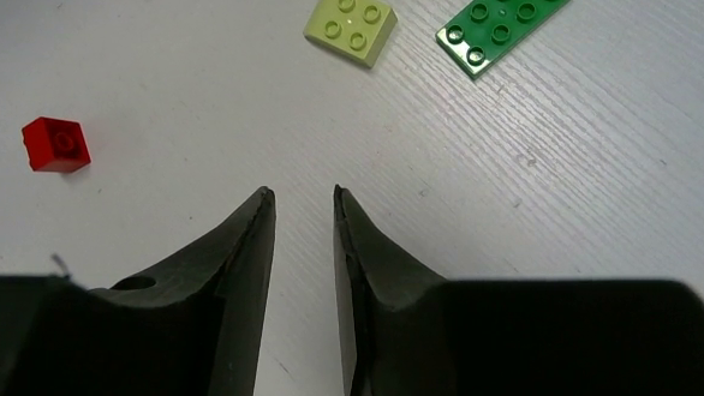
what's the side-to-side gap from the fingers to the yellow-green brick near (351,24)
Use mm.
right: 20 mm

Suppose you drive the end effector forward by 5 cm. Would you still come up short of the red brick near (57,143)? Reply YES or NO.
YES

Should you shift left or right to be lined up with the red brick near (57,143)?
left

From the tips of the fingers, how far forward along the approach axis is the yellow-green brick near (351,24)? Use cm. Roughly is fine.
about 13 cm

